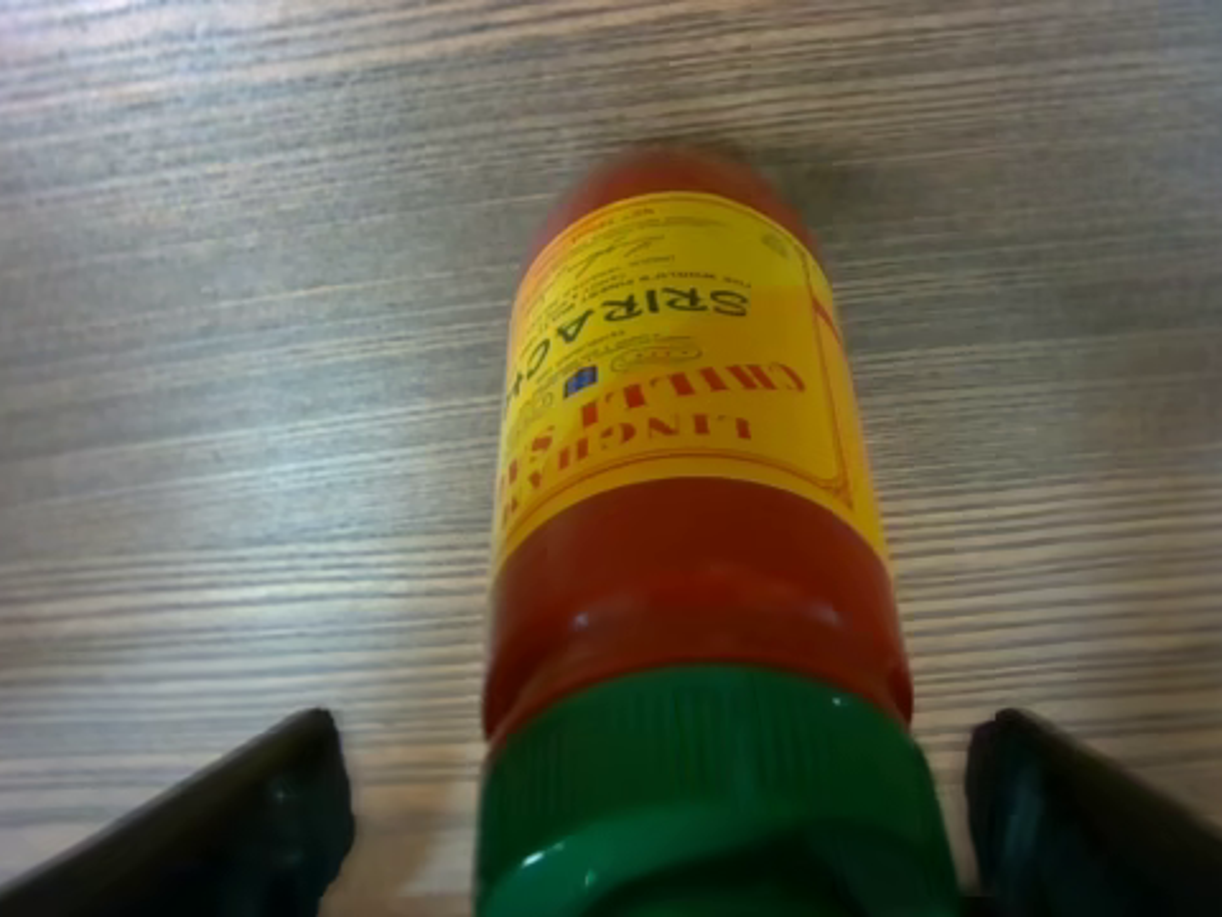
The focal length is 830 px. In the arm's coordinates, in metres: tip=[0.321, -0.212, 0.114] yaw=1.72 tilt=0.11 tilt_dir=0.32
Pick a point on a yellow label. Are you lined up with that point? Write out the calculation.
Yellow label: at (665, 416)
Going straight down, the gripper lands at: (660, 321)
Gap right in the image ≈ 0.000 m
Gap up in the image ≈ 0.032 m, after correcting for the viewing angle (in raw pixels, the point is below the landing spot)
Image right, in the arm's axes = (cos(yaw), sin(yaw)) = (cos(1.72), sin(1.72)) = (-0.149, 0.989)
Image up, in the arm's axes = (-sin(yaw), cos(yaw)) = (-0.989, -0.149)
Move = gap right · image right + gap up · image up = 0.000 · (-0.149, 0.989) + 0.032 · (-0.989, -0.149) = (-0.032, -0.005) m
New position = tip + move = (0.321, -0.212) + (-0.032, -0.005) = (0.289, -0.217) m
Distance to move = √((-0.032)² + (-0.005)²) = 0.032 m
Lined up (within 0.02 m)? 0.032 ≥ 0.02, so no
